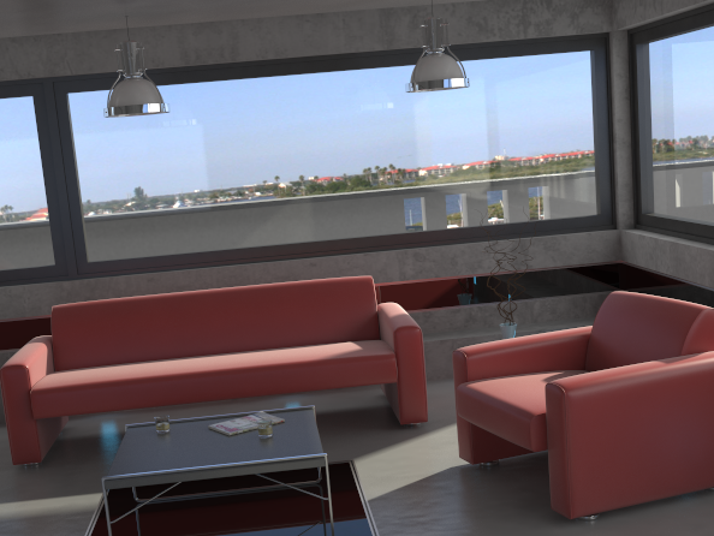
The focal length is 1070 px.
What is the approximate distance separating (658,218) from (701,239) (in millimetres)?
811

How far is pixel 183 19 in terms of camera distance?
6682mm

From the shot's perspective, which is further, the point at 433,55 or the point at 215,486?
the point at 433,55

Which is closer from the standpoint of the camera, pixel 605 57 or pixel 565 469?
pixel 565 469

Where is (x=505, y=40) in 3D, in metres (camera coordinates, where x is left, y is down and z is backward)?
(-1.11, -1.70, -8.13)

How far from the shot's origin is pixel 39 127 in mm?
7915

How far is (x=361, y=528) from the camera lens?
504cm

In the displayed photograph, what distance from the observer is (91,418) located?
301 inches

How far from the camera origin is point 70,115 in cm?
799

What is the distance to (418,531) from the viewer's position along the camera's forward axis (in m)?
4.93

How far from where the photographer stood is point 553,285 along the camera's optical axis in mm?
8344

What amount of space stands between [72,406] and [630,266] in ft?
14.1

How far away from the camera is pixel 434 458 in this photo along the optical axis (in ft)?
19.8

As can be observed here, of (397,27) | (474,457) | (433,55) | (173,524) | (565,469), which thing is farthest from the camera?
(397,27)

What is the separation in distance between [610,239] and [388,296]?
1.78 metres

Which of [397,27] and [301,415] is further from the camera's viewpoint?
[397,27]

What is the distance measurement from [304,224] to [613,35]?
2.72 metres

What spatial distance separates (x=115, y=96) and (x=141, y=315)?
65.0 inches

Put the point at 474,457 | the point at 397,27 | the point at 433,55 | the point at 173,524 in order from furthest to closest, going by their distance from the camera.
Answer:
the point at 397,27
the point at 433,55
the point at 474,457
the point at 173,524

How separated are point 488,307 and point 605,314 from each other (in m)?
2.49

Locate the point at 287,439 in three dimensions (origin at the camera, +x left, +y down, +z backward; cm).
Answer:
(34, 83, -514)

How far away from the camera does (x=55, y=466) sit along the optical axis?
6487 millimetres

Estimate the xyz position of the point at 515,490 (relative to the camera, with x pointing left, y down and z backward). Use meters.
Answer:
(-0.81, 1.14, -5.39)
